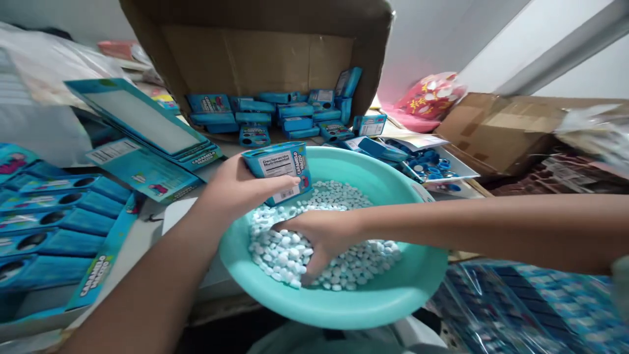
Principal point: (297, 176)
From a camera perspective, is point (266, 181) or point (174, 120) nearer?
point (266, 181)

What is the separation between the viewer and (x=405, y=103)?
3.561ft

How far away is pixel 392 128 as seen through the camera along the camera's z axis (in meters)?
0.59

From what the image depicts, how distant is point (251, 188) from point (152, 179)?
10.97 inches

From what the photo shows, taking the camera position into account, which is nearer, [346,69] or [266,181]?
[266,181]

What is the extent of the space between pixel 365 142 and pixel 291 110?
230 millimetres

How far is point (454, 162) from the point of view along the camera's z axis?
431mm

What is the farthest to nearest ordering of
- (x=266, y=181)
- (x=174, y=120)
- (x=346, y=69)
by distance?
(x=346, y=69)
(x=174, y=120)
(x=266, y=181)

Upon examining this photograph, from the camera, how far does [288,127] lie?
43.3 cm

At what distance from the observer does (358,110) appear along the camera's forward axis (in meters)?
0.49

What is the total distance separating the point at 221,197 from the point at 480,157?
1.40 m

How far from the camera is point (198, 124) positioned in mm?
383

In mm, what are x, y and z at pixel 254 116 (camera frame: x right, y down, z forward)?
(-123, -227, 434)

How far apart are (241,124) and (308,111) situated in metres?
0.20

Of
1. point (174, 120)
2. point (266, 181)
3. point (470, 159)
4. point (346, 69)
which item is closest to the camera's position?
point (266, 181)

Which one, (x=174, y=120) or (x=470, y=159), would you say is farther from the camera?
(x=470, y=159)

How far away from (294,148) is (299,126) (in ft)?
0.94

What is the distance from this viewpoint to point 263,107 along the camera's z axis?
1.390 feet

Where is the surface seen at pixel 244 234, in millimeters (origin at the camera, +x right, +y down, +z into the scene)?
(-77, 111, 222)

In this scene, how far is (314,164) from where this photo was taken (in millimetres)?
382

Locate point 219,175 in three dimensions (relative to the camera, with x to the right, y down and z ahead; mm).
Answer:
(-86, -2, 168)

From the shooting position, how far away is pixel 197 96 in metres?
0.40

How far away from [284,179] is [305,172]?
53 millimetres
